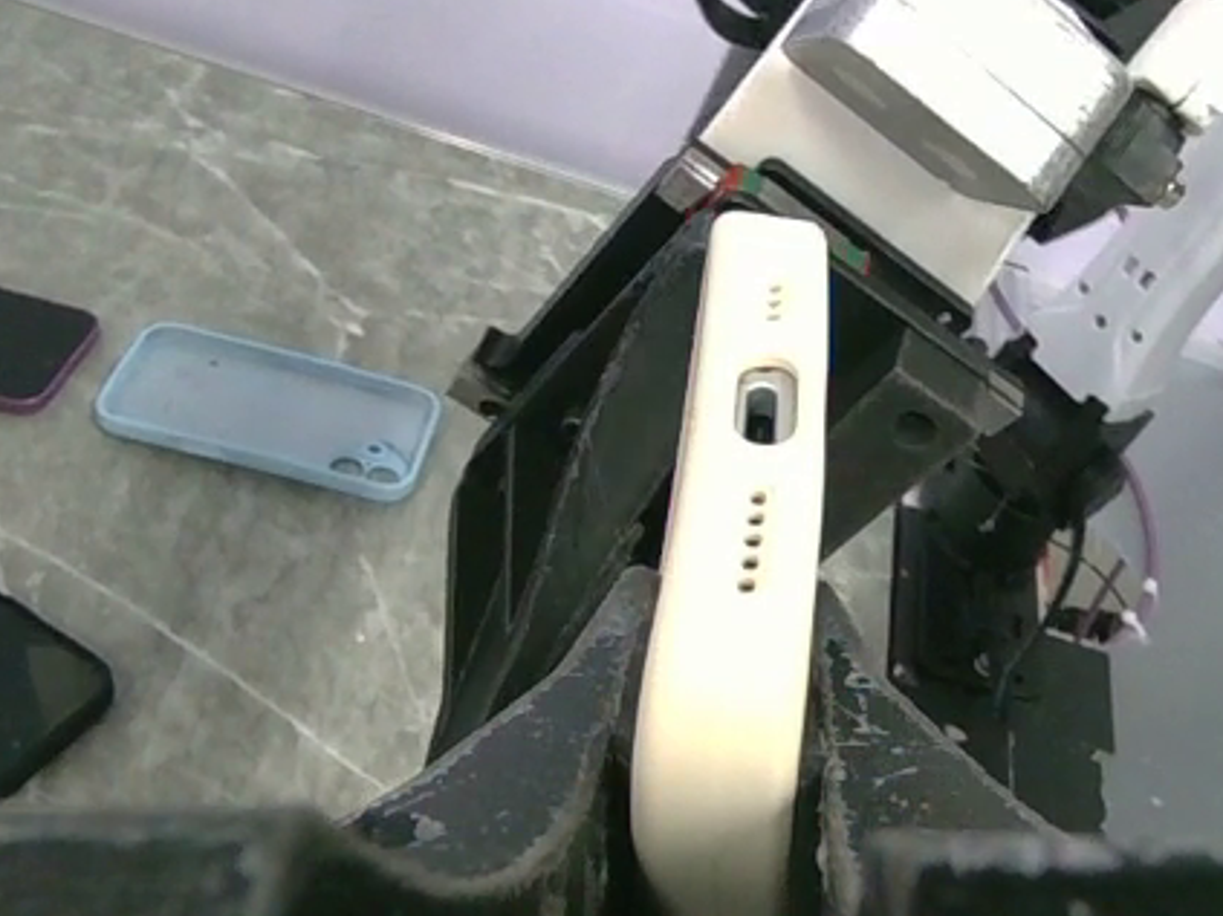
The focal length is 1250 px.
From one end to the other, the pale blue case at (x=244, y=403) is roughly 15.6 centimeters.
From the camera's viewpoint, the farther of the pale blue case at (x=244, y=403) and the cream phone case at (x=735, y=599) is the pale blue case.
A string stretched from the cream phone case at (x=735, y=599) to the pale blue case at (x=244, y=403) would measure 59.8 centimeters.
